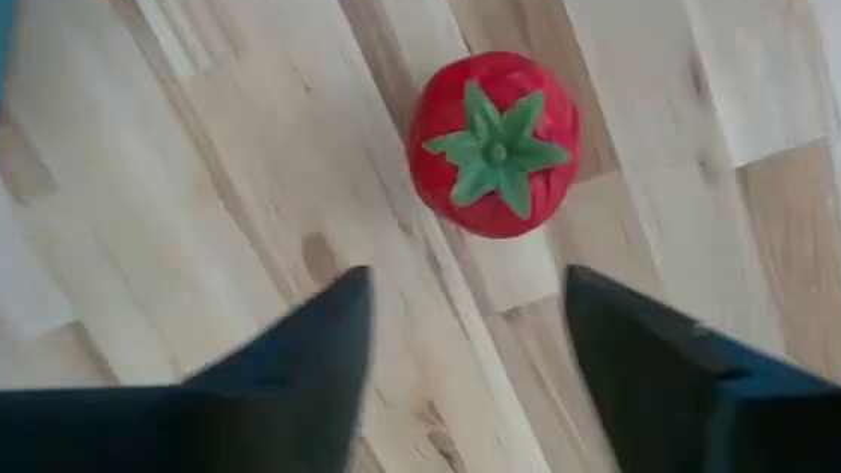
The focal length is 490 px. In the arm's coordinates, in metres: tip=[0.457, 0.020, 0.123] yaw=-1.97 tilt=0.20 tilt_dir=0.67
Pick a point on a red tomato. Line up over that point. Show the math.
Red tomato: at (504, 158)
Going straight down, the gripper lands at: (493, 210)
Offset right in the picture ≈ 0.002 m
Offset up in the picture ≈ 0.017 m
Picture right, in the arm's axes = (cos(yaw), sin(yaw)) = (cos(-1.97), sin(-1.97)) = (-0.389, -0.921)
Picture up, in the arm's axes = (-sin(yaw), cos(yaw)) = (0.921, -0.389)
Move = offset right × picture right + offset up × picture up = 0.002 × (-0.389, -0.921) + 0.017 × (0.921, -0.389) = (0.015, -0.008) m
New position = tip + move = (0.457, 0.020) + (0.015, -0.008) = (0.472, 0.012) m
Length of the move = √(0.015² + (-0.008)²) = 0.017 m
Lined up before moving (within 0.02 m)? 0.017 < 0.02, so yes
